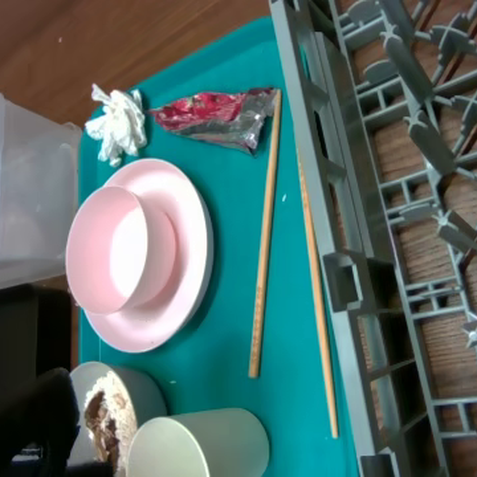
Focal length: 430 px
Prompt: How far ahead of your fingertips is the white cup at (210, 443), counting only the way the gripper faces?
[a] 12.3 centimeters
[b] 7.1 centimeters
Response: [a] 12.3 centimeters

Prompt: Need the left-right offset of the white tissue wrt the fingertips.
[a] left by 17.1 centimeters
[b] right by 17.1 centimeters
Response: [a] left by 17.1 centimeters

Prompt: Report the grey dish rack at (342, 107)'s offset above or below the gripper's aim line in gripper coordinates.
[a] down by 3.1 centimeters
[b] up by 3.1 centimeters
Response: [b] up by 3.1 centimeters

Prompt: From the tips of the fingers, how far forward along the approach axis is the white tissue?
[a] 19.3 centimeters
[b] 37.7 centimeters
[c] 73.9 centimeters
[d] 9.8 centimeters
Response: [b] 37.7 centimeters

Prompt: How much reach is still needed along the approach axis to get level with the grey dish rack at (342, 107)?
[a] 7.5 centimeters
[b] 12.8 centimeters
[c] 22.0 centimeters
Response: [c] 22.0 centimeters

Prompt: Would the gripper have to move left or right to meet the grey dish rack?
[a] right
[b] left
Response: [a] right

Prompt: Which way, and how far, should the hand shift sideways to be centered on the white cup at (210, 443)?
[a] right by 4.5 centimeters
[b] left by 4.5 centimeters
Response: [b] left by 4.5 centimeters

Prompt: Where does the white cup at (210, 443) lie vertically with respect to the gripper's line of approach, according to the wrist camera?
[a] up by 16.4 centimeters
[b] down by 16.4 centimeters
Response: [b] down by 16.4 centimeters

